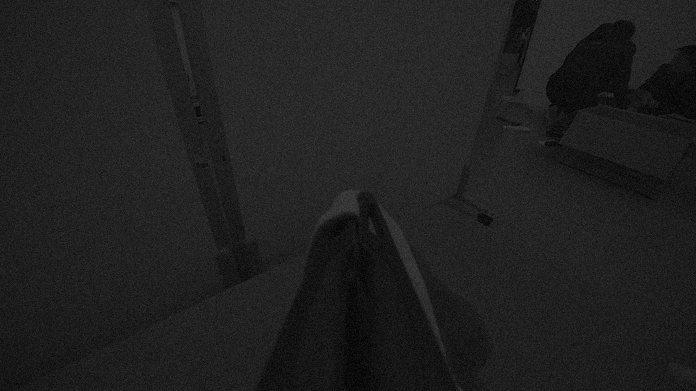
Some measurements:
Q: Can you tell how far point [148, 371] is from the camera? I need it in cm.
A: 31.2 centimetres or so.
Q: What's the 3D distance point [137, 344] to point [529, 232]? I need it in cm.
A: About 130.1 centimetres.
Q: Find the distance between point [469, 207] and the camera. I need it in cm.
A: Looks like 127.4 centimetres.
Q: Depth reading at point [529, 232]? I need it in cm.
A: Looks like 110.8 centimetres.
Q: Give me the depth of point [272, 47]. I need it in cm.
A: Depth: 56.0 centimetres.
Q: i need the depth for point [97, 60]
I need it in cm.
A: About 40.5 centimetres.
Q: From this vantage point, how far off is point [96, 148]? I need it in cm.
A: It's roughly 44.7 centimetres from the lens.
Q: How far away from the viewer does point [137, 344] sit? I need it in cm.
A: Somewhere near 34.9 centimetres.
